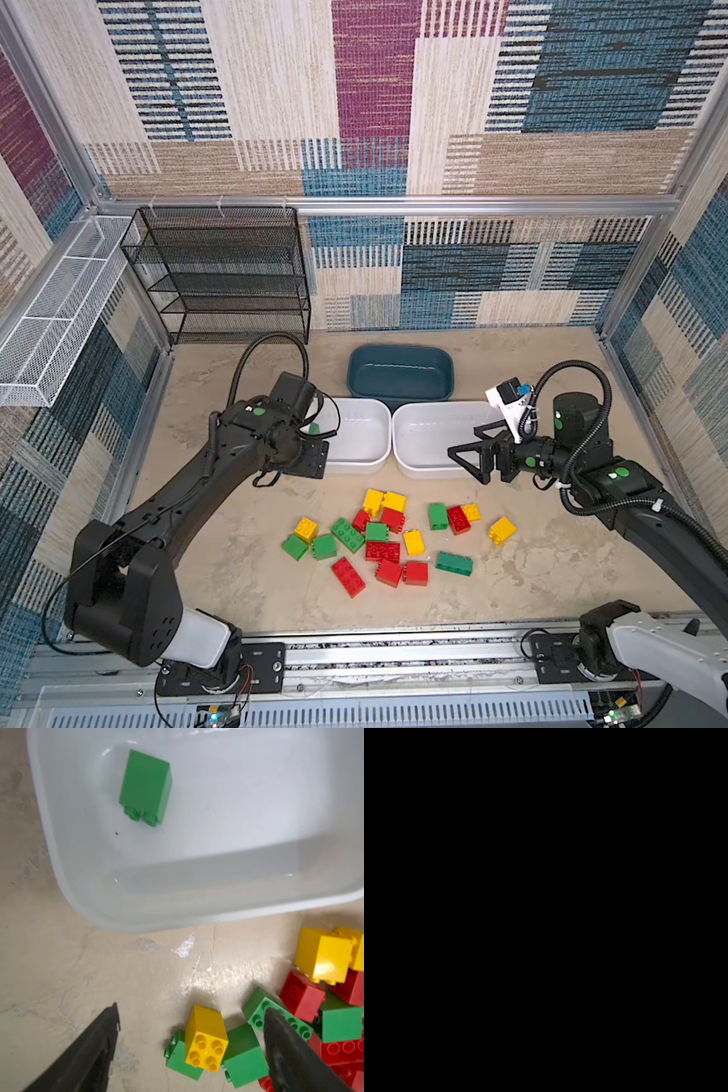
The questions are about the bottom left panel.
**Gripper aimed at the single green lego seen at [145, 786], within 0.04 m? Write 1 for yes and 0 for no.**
0

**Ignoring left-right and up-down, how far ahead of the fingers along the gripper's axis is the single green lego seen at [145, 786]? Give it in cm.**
That'd be 12.0 cm.

